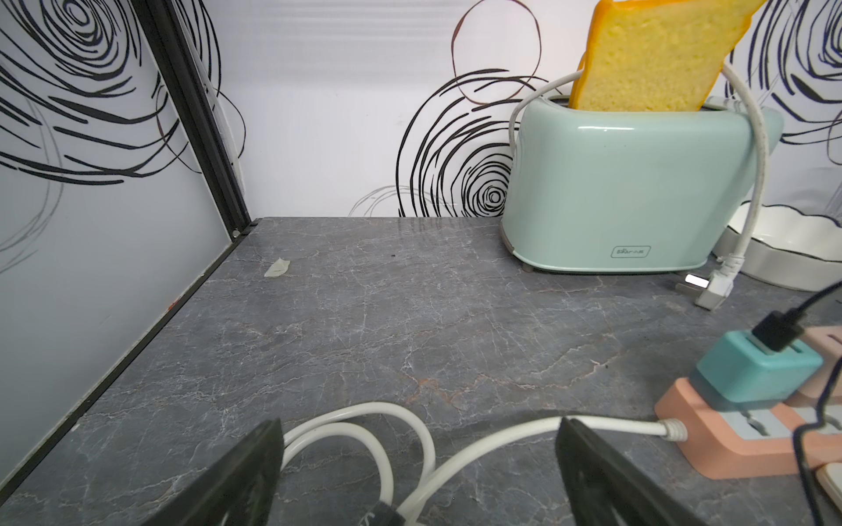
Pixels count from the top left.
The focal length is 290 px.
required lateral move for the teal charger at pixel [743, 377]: right
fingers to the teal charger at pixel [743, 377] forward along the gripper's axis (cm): 6
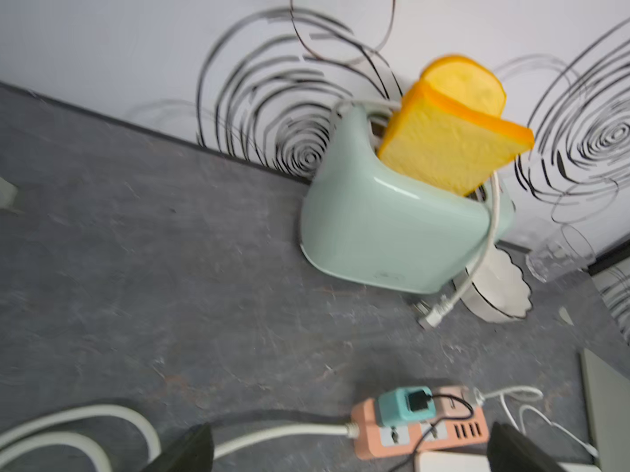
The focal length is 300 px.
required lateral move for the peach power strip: right
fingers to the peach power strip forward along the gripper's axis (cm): 12
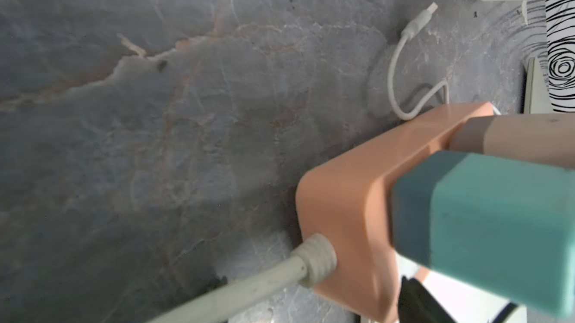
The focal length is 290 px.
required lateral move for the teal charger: right
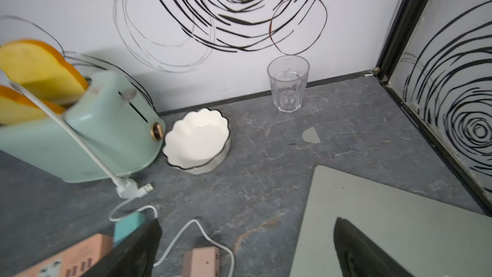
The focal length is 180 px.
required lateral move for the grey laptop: right
